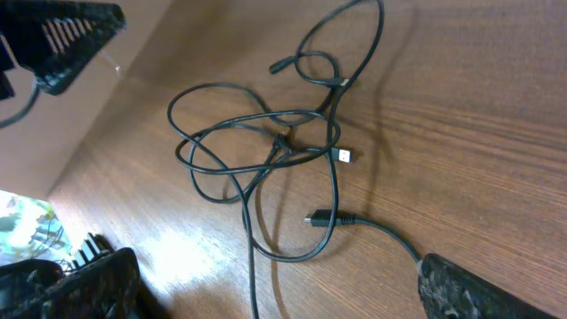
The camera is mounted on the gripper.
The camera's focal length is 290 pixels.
Give me the range from the camera to the spot at column 138, row 32. I need it in mm. Format: JSON
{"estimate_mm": 799}
What's the extra depth of the spot at column 184, row 285 beyond the spot at column 362, row 197, in mm? Format: JSON
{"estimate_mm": 78}
How far is the spot at column 37, row 249 from where the picture was taken, in mm? Format: JSON
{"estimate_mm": 2125}
Am I right that the spot at column 218, row 249 is closer to the camera than the spot at column 348, row 167, or not? Format: JSON
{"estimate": false}
